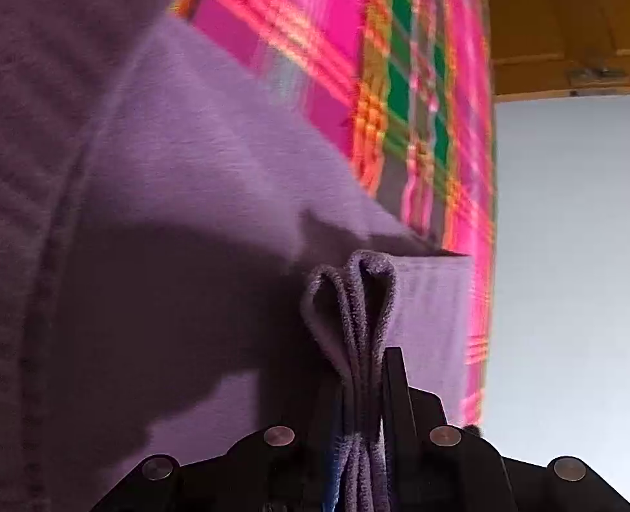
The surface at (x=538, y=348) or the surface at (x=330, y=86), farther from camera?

surface at (x=538, y=348)

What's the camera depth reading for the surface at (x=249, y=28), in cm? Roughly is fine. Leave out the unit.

13

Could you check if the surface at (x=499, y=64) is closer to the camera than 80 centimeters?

no

